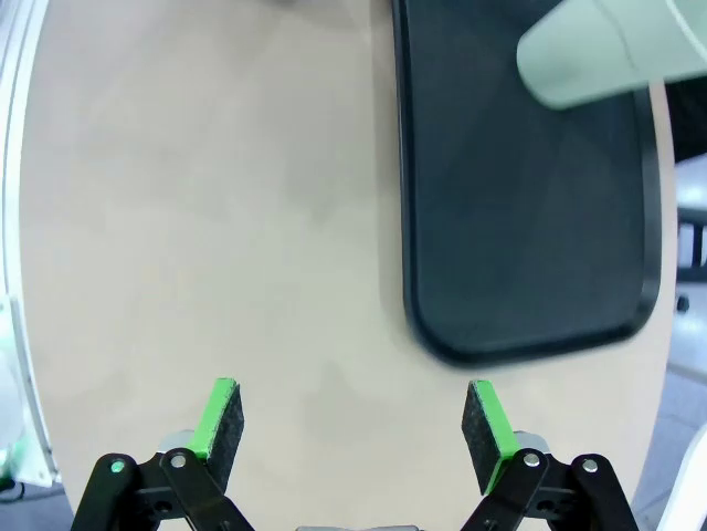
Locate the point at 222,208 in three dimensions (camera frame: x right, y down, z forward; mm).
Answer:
(-87, -44, 248)

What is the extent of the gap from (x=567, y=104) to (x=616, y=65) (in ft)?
0.333

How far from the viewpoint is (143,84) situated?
22.6 cm

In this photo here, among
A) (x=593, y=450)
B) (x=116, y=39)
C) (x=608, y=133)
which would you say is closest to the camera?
(x=116, y=39)

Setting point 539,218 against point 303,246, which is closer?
point 303,246

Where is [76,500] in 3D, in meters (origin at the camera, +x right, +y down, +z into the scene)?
(-0.243, 0.195, 0.244)

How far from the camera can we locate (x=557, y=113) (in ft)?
0.916

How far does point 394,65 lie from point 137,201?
7.95 inches

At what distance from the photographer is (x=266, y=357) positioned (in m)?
0.263

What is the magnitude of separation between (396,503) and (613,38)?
0.369 m

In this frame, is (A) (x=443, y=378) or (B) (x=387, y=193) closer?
(B) (x=387, y=193)

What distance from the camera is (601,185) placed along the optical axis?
294 millimetres

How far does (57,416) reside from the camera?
23.8cm

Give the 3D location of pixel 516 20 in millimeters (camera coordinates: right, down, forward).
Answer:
(134, -213, 265)

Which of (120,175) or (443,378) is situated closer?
(120,175)

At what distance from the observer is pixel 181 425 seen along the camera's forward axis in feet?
0.841

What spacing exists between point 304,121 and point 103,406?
0.253 meters

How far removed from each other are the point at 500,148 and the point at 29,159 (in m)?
0.356

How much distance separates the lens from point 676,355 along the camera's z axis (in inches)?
55.93

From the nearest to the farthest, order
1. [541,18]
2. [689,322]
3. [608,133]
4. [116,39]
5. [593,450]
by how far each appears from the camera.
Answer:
[116,39], [541,18], [608,133], [593,450], [689,322]

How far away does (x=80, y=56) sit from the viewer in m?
0.212

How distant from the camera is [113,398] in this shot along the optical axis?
0.806 ft

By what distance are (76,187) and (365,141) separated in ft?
0.680
